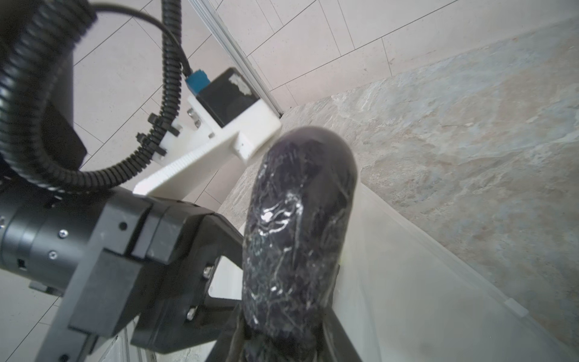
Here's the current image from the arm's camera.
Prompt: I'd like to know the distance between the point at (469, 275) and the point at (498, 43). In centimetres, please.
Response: About 35.7 centimetres apart.

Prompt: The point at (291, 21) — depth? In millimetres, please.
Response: I'd say 498 millimetres.

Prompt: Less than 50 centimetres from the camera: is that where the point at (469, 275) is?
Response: Yes

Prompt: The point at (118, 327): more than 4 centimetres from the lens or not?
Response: Yes

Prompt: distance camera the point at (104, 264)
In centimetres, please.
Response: Its depth is about 8.8 centimetres.

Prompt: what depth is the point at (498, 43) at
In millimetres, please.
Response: Depth: 319 millimetres.

